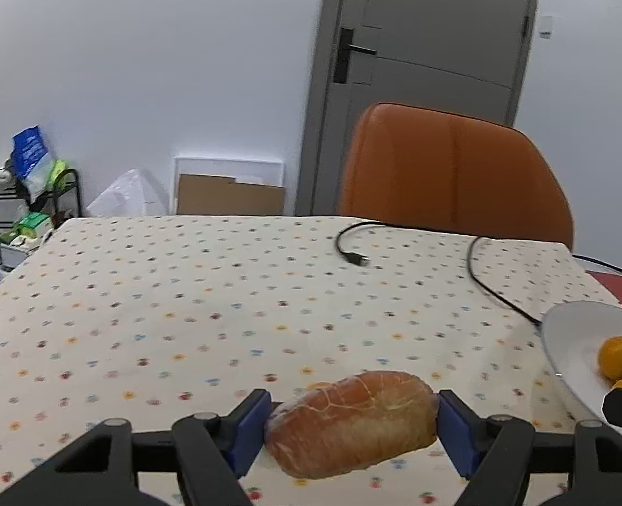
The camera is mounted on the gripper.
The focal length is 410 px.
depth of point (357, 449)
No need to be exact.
I'd estimate 5 inches.
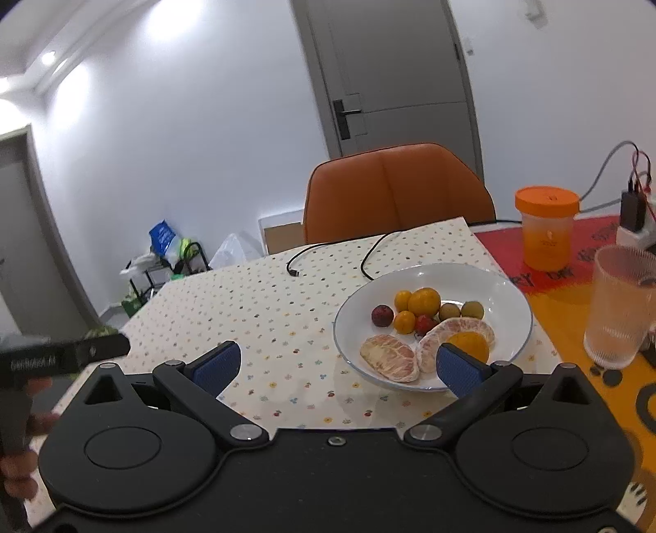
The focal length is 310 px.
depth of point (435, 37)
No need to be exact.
I'd estimate 50 inches.
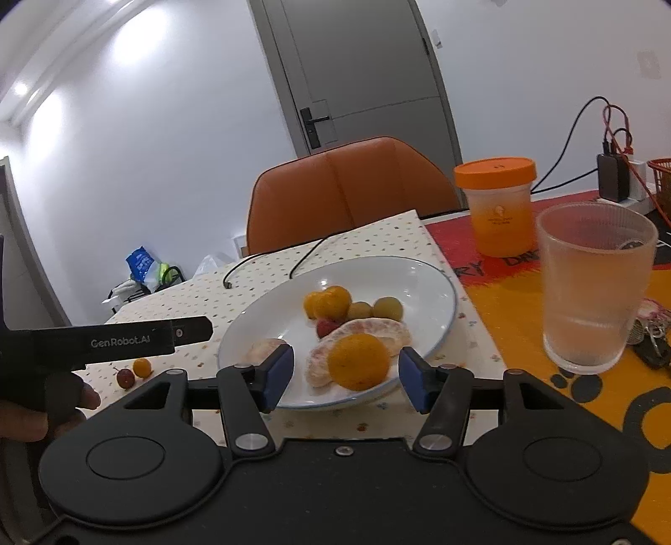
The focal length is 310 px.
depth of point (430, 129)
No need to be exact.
I'd estimate 60 inches.
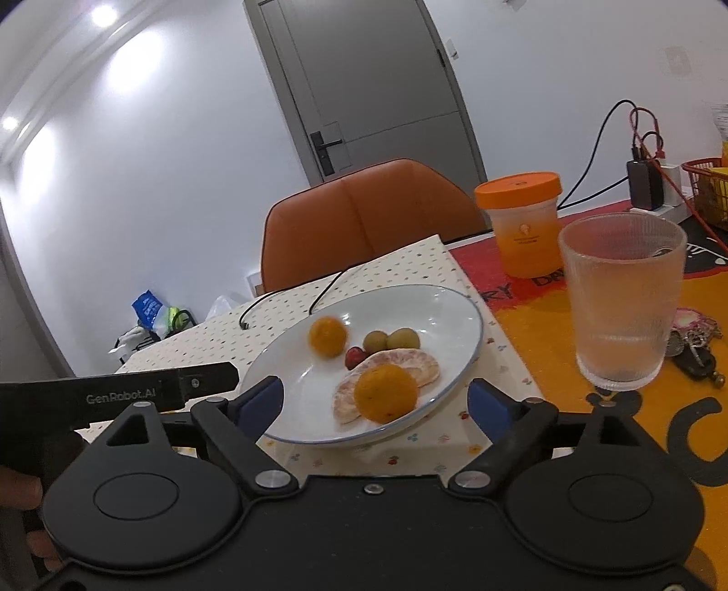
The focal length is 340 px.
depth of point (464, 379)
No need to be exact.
I'd estimate 9 inches.
